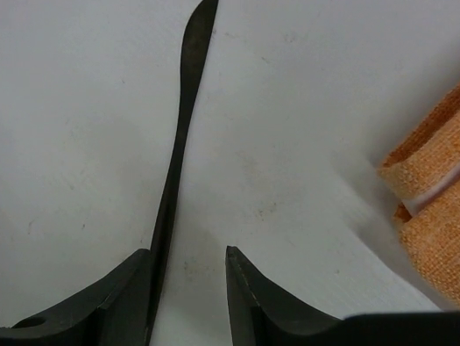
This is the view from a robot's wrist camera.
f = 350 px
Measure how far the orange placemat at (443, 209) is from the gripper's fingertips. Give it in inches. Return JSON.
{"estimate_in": 3.9}
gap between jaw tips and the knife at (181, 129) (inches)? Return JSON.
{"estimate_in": 2.6}
